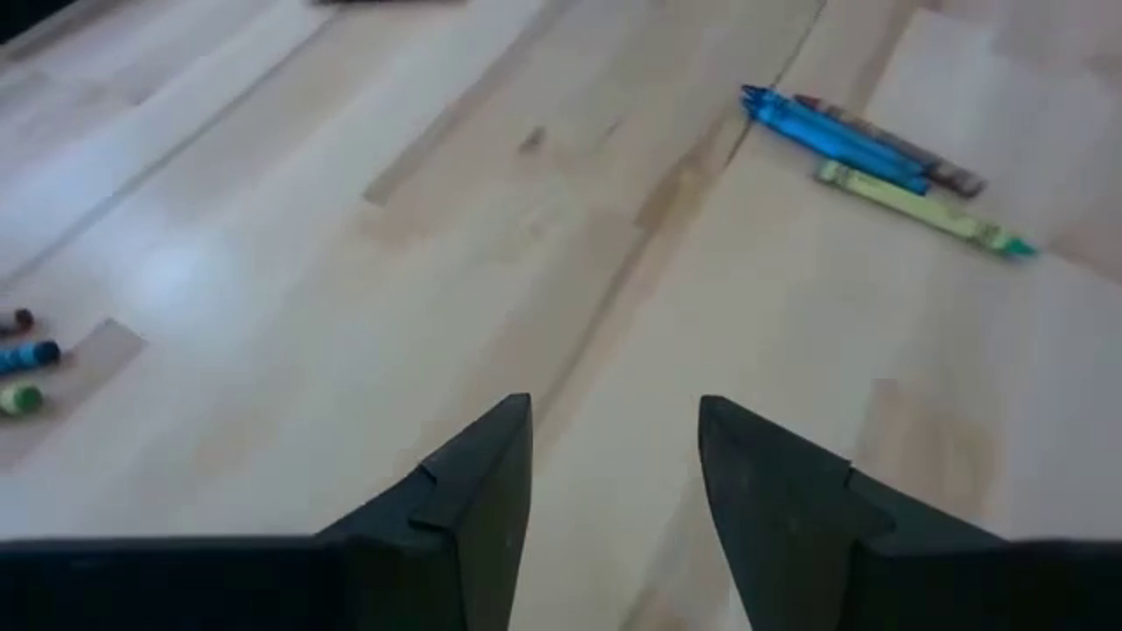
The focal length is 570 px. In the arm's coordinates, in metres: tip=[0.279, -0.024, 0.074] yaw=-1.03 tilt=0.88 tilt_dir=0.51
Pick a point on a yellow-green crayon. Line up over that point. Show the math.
Yellow-green crayon: pixel (972, 228)
Where the gripper would land: (587, 513)
Gap right in the image ≈ 0.164 m
Gap up in the image ≈ 0.114 m
Image right, in the arm's axes = (cos(yaw), sin(yaw)) = (cos(-1.03), sin(-1.03)) = (0.515, -0.857)
Image up, in the arm's axes = (-sin(yaw), cos(yaw)) = (0.857, 0.515)
Move = gap right * image right + gap up * image up = 0.164 * (0.515, -0.857) + 0.114 * (0.857, 0.515) = (0.182, -0.082) m
New position = tip + move = (0.279, -0.024) + (0.182, -0.082) = (0.461, -0.106) m
Distance to move = sqrt(0.182^2 + (-0.082)^2) = 0.200 m
Lined up already (within 0.02 m)? 0.200 >= 0.02, so no
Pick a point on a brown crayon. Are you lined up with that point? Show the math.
Brown crayon: pixel (944, 172)
Where the gripper would land: (587, 513)
Gap right in the image ≈ 0.160 m
Gap up in the image ≈ 0.143 m
Image right, in the arm's axes = (cos(yaw), sin(yaw)) = (cos(-1.03), sin(-1.03)) = (0.515, -0.857)
Image up, in the arm's axes = (-sin(yaw), cos(yaw)) = (0.857, 0.515)
Move = gap right * image right + gap up * image up = 0.160 * (0.515, -0.857) + 0.143 * (0.857, 0.515) = (0.205, -0.063) m
New position = tip + move = (0.279, -0.024) + (0.205, -0.063) = (0.484, -0.087) m
Distance to move = sqrt(0.205^2 + (-0.063)^2) = 0.214 m
Lined up (within 0.02 m)? 0.214 >= 0.02, so no
